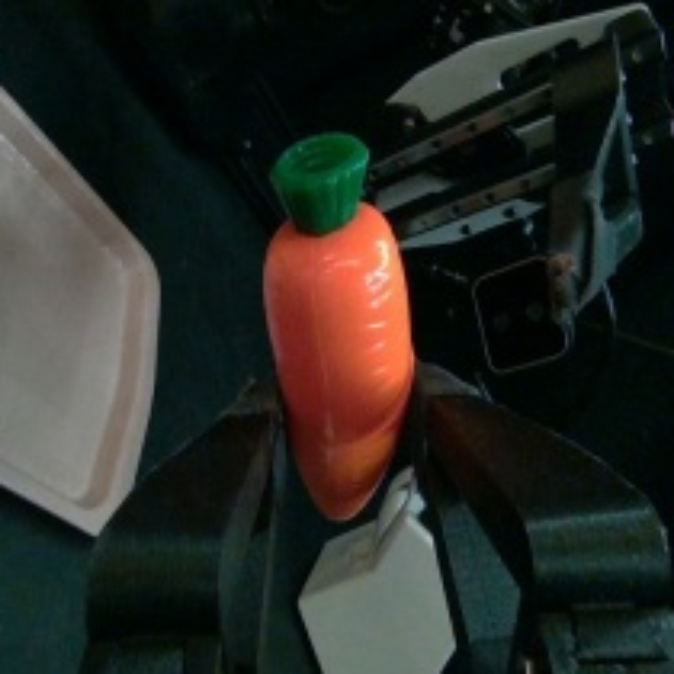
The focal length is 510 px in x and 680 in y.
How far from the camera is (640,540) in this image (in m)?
0.073

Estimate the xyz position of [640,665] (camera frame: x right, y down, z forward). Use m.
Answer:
(0.040, 0.033, 0.068)

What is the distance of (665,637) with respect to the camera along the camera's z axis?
0.232 feet

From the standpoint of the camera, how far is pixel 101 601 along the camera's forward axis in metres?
0.069

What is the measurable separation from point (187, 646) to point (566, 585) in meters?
0.054

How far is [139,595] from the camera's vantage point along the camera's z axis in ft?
0.228

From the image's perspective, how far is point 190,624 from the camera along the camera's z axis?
0.070m

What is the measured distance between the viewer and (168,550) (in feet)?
0.235

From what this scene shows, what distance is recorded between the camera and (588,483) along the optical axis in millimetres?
81

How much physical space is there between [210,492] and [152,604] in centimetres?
1.7

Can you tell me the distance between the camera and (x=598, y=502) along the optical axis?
76mm

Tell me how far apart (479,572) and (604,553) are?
0.041m

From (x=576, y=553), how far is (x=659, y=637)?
0.013 m

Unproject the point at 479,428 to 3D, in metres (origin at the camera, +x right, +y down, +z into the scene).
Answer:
(0.028, 0.013, 0.100)

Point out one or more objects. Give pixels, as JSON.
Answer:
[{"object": "carrot", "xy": [338, 319]}]
